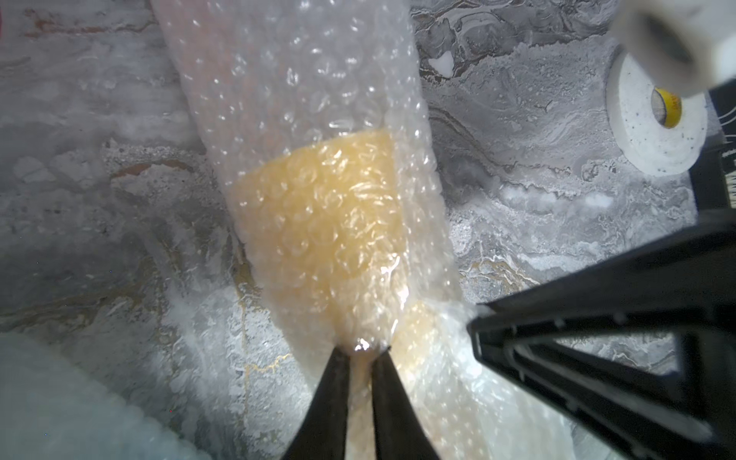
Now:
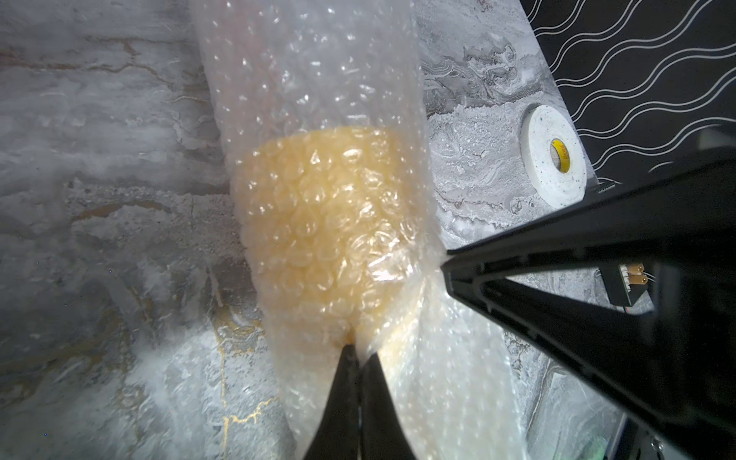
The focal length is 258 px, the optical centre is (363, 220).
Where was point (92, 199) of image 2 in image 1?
[125, 158]
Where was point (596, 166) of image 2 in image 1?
[724, 119]
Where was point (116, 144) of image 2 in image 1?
[143, 105]
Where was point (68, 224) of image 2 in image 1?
[108, 181]
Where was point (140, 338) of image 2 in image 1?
[171, 286]
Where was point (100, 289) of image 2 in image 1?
[137, 241]
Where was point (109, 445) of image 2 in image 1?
[151, 372]
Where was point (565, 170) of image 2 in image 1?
[671, 125]
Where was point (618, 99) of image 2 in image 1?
out of view
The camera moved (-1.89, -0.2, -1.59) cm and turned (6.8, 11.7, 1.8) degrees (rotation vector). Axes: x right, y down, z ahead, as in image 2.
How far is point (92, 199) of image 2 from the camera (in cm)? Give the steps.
In image 1: (125, 158)
Lens distortion: small
With the camera's turn undone = (125, 158) rotated by (-6.8, -11.7, -1.8) degrees = (9, 188)
Shift in x = 9 - 92 = -83 px
Pixels from centre = 9 - 363 = -354 px
Depth = (focal length * move right - pixels from centre * move ahead) / shift = (258 * (-1.89) - (-354) * (-1.59)) / (-83) = (-487.62 - 562.86) / (-83) = -1050.48 / (-83) = 12.7 cm
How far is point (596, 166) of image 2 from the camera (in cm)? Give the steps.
In image 1: (724, 119)
Lens distortion: small
With the camera's turn undone = (724, 119) rotated by (-6.8, -11.7, -1.8) degrees = (591, 162)
Shift in x = 591 - 596 = -5 px, too small to triangulate
Estimated depth ~ 42.2 cm
